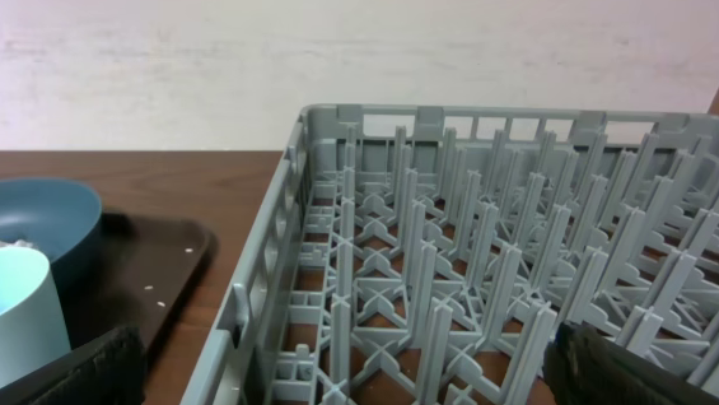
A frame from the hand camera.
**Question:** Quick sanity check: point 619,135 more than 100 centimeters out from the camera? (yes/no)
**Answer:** no

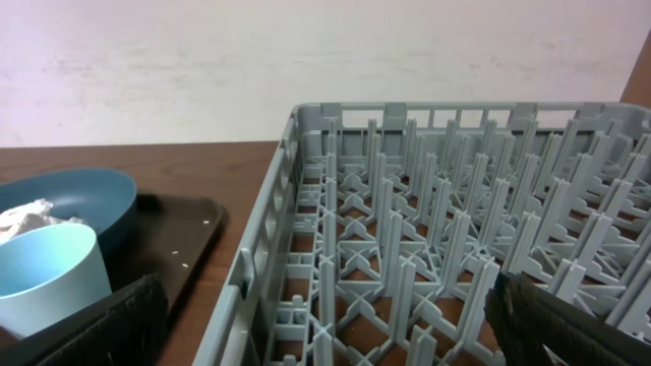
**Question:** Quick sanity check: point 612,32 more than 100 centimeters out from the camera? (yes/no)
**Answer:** no

